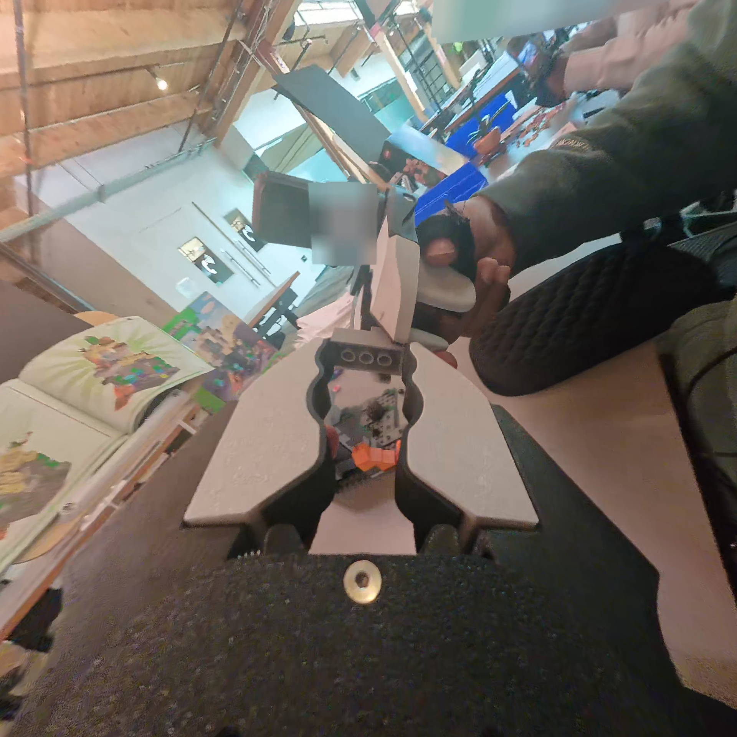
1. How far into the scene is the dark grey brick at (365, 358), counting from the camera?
Approximately 134 mm
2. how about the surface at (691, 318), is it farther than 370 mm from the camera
No
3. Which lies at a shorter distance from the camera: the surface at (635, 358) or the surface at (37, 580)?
The surface at (635, 358)
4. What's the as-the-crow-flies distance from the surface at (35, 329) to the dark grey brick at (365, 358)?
Approximately 635 mm
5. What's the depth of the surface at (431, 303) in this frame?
Approximately 154 mm
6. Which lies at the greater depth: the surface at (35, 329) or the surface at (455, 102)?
The surface at (455, 102)
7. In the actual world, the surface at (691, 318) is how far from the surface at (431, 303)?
Approximately 169 mm
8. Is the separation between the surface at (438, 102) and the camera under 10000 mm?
Yes
